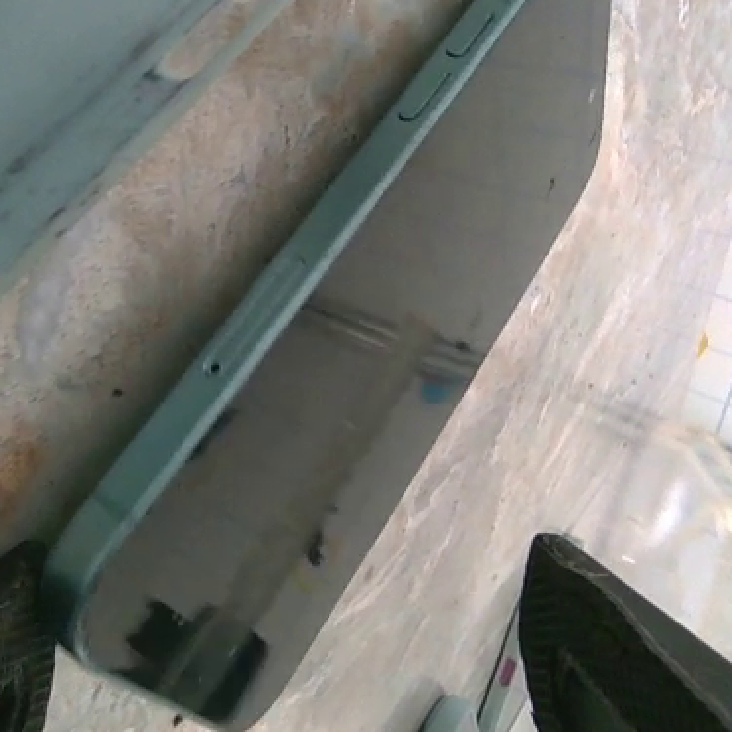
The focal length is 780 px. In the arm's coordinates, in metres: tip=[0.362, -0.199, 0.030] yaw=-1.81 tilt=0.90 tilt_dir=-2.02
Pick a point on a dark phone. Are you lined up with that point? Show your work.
Dark phone: at (399, 310)
Spot straight below the gripper: (207, 523)
Gap right in the image: about 0.048 m
Gap up in the image: about 0.007 m
Image right, in the arm's axes = (cos(yaw), sin(yaw)) = (cos(-1.81), sin(-1.81)) = (-0.237, -0.972)
Image up, in the arm's axes = (-sin(yaw), cos(yaw)) = (0.972, -0.237)
Move = gap right * image right + gap up * image up = 0.048 * (-0.237, -0.972) + 0.007 * (0.972, -0.237) = (-0.005, -0.048) m
New position = tip + move = (0.362, -0.199) + (-0.005, -0.048) = (0.357, -0.247) m
Length of the move = sqrt((-0.005)^2 + (-0.048)^2) = 0.048 m
Lined up (within 0.02 m)? 0.048 >= 0.02, so no
